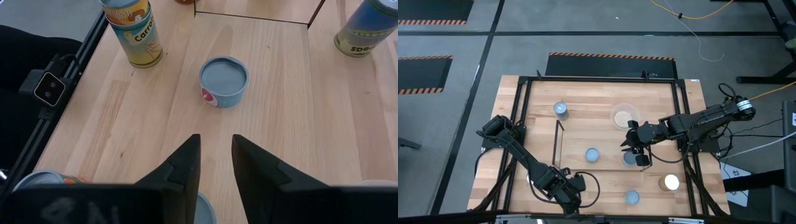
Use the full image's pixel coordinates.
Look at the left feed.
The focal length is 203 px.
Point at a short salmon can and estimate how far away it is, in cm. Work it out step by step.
Location: (224, 81)
Opposite edges: (224, 56), (224, 108)
Apparent size = 108 - 56 = 52 px
Physical size ≈ 7.2 cm
Depth = focal length × physical size / apparent size = 203 × 7.2 / 52 = 28.1 cm
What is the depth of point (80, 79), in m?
0.37
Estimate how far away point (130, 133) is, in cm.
31.7
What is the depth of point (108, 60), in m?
0.38
